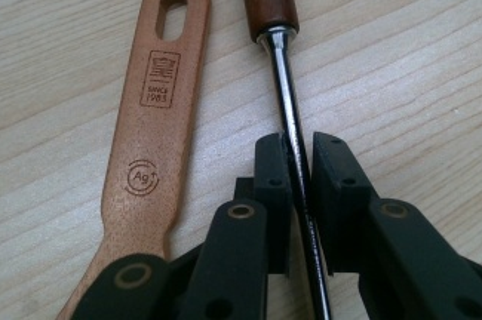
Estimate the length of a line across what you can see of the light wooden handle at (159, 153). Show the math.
Actual span ≈ 2.5 cm
Opposite edges: (113, 141), (187, 161)
Span in the image = √((187 - 113)² + (161 - 141)²) = 77 px
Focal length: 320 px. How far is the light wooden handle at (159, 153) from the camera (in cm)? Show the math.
Depth = focal length × actual span / span in the image = 320 × 2.5 / 77 = 10.4 cm
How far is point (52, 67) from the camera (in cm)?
11.9
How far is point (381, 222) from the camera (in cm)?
6.5
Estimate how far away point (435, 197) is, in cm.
11.4
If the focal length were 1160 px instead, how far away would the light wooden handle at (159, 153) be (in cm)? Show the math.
Depth = focal length × actual span / span in the image = 1160 × 2.5 / 77 = 37.7 cm
